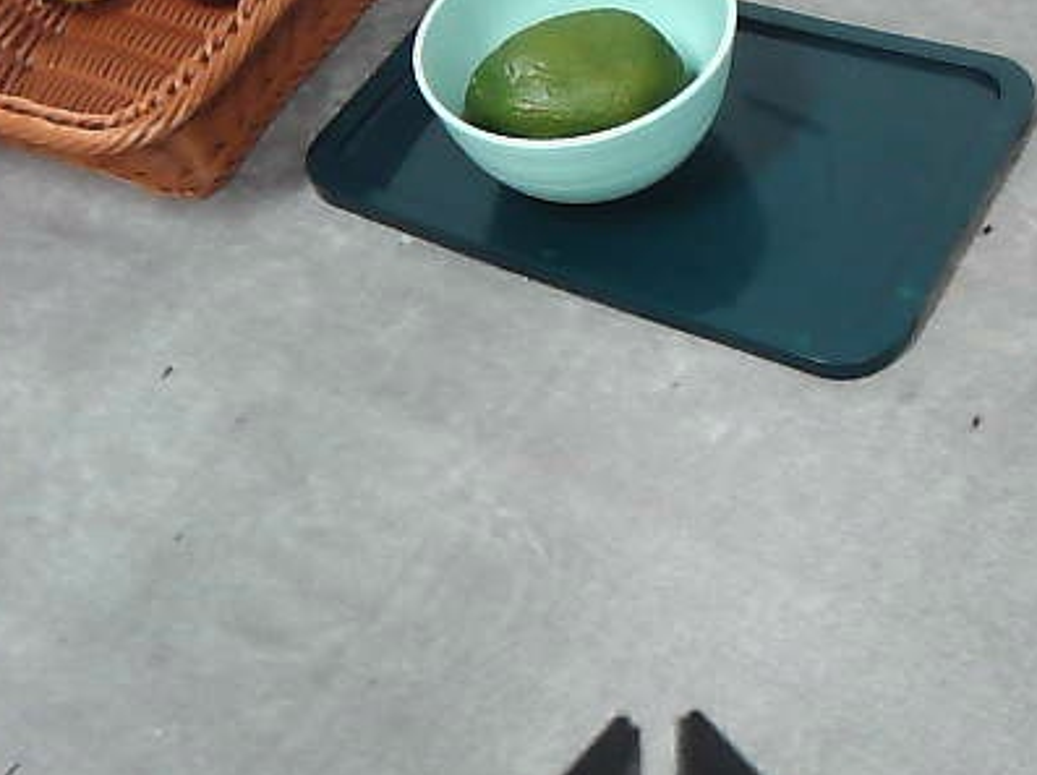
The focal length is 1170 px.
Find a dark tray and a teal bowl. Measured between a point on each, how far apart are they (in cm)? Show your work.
Dark tray: at (842, 191), depth ≈ 44.4 cm
Teal bowl: at (602, 168), depth ≈ 41.6 cm
Gap across the image ≈ 8.9 cm
Depth gap = 44.4 − 41.6 = 2.8 cm
Total distance = √(gap across the image² + depth gap²) = √(8.9² + 2.8²) = 9.3 cm
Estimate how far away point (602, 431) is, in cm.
40.7
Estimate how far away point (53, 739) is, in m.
0.374
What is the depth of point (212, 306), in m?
0.464
